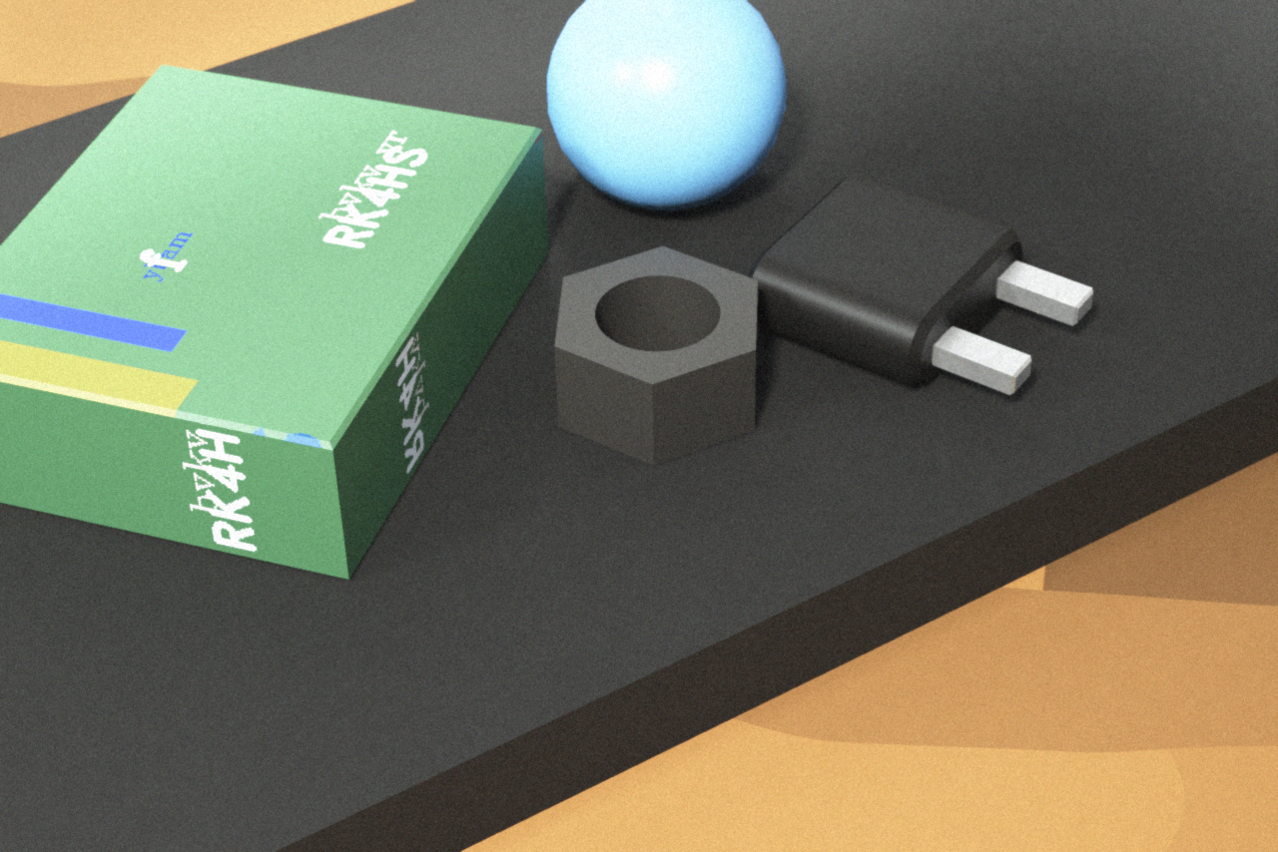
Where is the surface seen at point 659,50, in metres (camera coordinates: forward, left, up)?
(0.434, -0.003, 0.064)

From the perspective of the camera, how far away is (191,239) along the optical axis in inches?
16.22

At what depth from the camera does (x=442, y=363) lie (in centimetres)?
41.1

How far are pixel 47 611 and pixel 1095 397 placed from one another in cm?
17.2

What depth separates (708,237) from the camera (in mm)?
457

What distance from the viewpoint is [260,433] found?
1.230 feet

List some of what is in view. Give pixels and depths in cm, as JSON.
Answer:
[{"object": "plug", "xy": [905, 286], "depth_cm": 41.9}, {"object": "nut", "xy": [657, 386], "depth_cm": 39.9}]

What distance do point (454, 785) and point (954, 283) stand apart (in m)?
0.123

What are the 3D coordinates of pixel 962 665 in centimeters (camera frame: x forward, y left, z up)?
(39.8, -5.1, -3.8)

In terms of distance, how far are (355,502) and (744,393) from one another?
66 millimetres

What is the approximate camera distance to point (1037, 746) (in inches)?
15.14

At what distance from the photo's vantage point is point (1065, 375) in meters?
0.425

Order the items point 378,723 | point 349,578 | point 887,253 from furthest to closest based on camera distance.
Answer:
point 887,253 > point 349,578 > point 378,723

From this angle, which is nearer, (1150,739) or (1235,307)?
(1150,739)

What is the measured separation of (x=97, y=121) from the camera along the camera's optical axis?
490 millimetres

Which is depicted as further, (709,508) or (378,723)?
(709,508)

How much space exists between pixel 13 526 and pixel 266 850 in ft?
0.270

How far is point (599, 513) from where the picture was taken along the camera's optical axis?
0.400 meters
